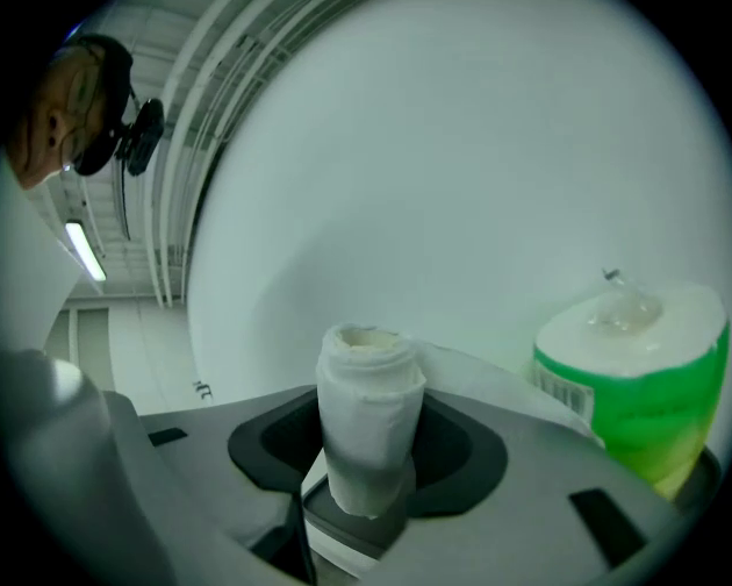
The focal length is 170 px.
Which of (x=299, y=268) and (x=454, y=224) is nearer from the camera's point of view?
(x=454, y=224)

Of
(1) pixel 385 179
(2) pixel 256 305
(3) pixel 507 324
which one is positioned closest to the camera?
(3) pixel 507 324

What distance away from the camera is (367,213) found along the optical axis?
0.15 meters

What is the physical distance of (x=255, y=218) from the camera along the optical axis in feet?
0.88

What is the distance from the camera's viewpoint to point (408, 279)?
0.13 meters

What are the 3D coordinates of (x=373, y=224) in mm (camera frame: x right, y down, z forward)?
(7, -61, 150)

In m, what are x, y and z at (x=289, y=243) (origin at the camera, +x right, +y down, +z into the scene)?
(-0.098, -0.064, 0.211)

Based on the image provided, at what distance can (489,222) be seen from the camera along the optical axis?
0.329ft

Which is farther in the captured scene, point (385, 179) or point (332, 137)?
point (332, 137)

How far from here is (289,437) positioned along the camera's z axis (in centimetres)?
6.0

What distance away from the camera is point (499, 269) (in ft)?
0.32

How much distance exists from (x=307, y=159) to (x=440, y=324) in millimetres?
257

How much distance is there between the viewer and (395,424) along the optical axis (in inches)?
2.37

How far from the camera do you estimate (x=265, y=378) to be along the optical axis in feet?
0.85

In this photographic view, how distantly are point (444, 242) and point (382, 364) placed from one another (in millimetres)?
98

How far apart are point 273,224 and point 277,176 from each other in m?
0.09

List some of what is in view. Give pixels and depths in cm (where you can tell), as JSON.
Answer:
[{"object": "new roll", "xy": [632, 385]}, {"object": "old roll", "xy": [367, 424], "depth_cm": 6.0}]

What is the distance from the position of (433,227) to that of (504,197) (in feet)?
0.18
